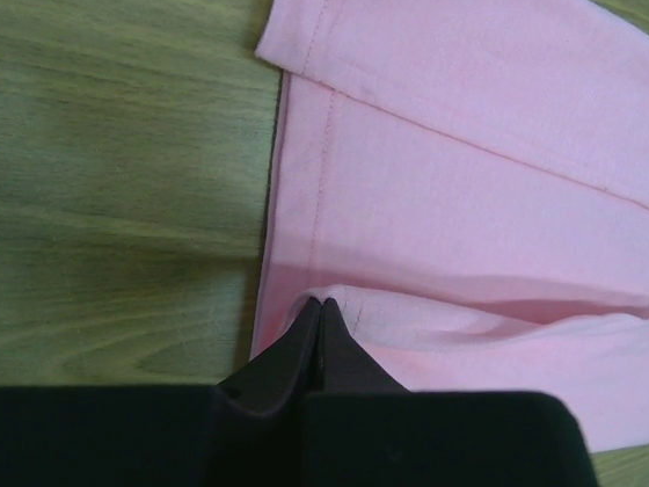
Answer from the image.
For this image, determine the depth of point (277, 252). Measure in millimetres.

174 mm.

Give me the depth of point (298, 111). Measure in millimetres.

163 mm.

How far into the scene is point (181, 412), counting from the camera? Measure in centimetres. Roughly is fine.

3 cm.

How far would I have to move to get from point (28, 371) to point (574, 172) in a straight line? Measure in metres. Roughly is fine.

0.25 m.

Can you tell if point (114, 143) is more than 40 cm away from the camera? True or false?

False.

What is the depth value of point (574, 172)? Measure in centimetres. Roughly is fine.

23 cm.

